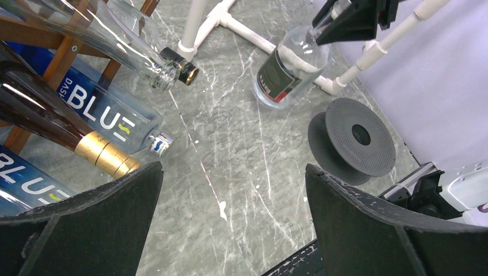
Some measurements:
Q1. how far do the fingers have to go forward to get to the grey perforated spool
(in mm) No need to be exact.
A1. 216mm.

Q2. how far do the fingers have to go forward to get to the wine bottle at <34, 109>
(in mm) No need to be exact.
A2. 94mm.

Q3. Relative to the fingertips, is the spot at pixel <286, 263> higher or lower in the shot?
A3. Lower.

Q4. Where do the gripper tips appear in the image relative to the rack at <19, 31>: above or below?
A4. Below.

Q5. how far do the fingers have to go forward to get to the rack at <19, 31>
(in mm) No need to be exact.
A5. 137mm.

